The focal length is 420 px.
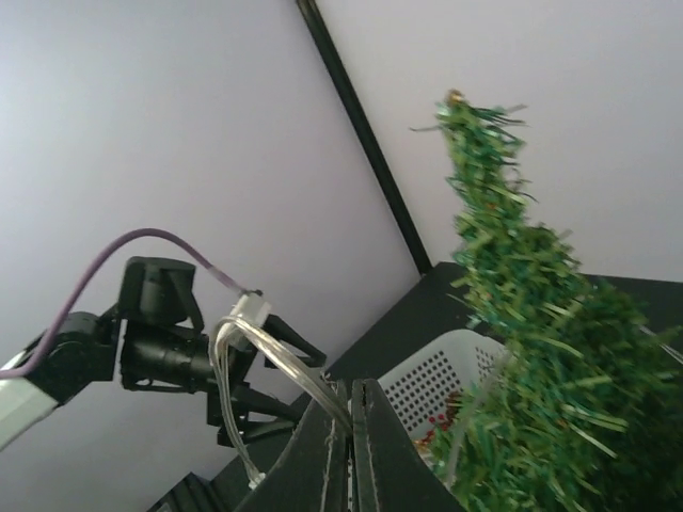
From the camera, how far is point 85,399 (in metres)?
0.712

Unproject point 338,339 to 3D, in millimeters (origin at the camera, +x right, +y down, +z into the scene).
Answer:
(4, 198, 1005)

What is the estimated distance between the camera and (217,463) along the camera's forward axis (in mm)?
852

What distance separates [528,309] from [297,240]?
0.790m

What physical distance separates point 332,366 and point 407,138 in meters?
0.526

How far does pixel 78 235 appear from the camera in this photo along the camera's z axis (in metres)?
0.696

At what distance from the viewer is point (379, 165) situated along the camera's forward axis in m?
1.010

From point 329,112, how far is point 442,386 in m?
0.637

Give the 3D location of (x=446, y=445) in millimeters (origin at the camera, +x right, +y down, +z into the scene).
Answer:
(63, 108, 239)

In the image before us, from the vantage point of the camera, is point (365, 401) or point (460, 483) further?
point (460, 483)

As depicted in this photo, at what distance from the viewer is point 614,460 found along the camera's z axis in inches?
7.46

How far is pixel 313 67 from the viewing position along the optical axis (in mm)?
919

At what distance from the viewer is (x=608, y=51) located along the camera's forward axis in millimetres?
556

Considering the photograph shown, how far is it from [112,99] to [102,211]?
0.193 metres

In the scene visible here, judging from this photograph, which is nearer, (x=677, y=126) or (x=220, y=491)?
(x=677, y=126)

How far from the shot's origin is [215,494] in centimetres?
75.2

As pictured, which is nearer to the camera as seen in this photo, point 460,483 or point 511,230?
point 511,230
